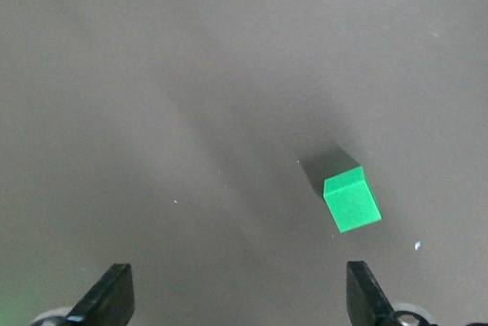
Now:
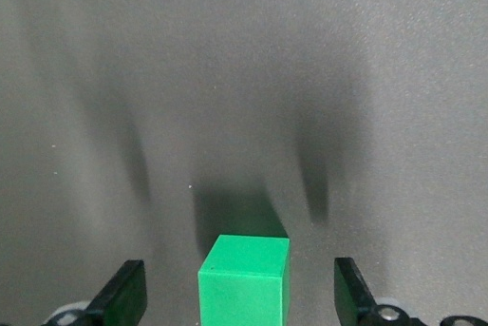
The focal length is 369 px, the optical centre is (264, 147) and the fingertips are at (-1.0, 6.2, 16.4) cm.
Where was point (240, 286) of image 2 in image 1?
[346, 193]
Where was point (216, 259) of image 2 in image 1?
[328, 187]
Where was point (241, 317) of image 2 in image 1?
[354, 209]
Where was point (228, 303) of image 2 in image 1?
[343, 203]
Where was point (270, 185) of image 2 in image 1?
[338, 142]
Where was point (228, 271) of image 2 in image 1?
[337, 187]
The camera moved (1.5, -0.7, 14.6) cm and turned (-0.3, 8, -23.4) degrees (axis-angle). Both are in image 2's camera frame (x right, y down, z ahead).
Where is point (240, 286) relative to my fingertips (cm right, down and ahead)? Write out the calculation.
In image 1: (346, 193)
Lens distortion: small
With the camera's turn undone = (346, 193) rotated by (0.3, -8, 23.4) degrees = (271, 208)
Shift in y = 208 − 286 = -78 px
Pixels from centre = 208 − 147 = 61 px
Depth = (focal length × move down − pixels from centre × move ahead) / shift = (369 × (-0.7) − 61 × 14.6) / (-78) = (-258.3 − 890.6) / (-78) = -1148.9 / (-78) = 14.7 cm
Right of the camera = (x − centre x) × depth / focal length = (240 − 264) × 14.7 / 369 = -1.0 cm
Down from the camera = (y − centre y) × depth / focal length = (286 − 147) × 14.7 / 369 = 5.5 cm
Offset = (right, down, depth) − fingertips = (-1.0, 5.5, 14.7) − (-1.0, 6.2, 16.4) = (0.0, -0.7, -1.7) cm
Between the fingers? yes
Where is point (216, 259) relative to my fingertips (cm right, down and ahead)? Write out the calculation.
In image 1: (328, 187)
Lens distortion: small
With the camera's turn undone = (328, 187) rotated by (0.3, -8, 23.4) degrees = (257, 196)
Shift in y = 196 − 259 = -63 px
Pixels from centre = 196 − 147 = 49 px
Depth = (focal length × move down − pixels from centre × move ahead) / shift = (369 × (-0.7) − 49 × 14.6) / (-63) = (-258.3 − 715.4) / (-63) = -973.7 / (-63) = 15.5 cm
Right of the camera = (x − centre x) × depth / focal length = (216 − 264) × 15.5 / 369 = -2.0 cm
Down from the camera = (y − centre y) × depth / focal length = (259 − 147) × 15.5 / 369 = 4.7 cm
Offset = (right, down, depth) − fingertips = (-2.0, 4.7, 15.5) − (-1.0, 6.2, 16.4) = (-1.0, -1.5, -0.9) cm
Between the fingers? maybe
